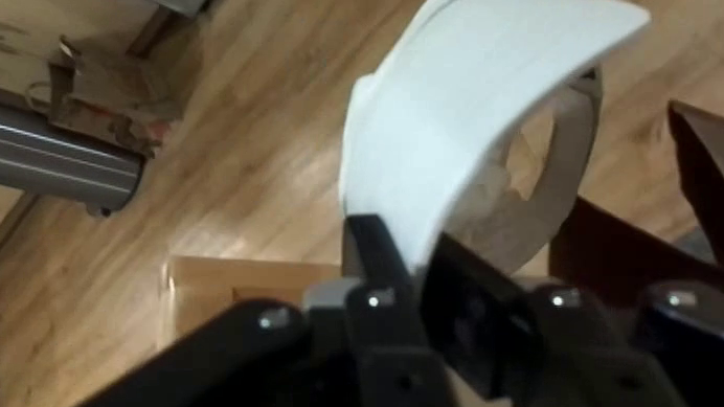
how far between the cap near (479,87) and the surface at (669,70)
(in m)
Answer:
1.26
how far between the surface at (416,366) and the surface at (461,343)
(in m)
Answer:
0.04
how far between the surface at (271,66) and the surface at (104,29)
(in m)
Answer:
0.63
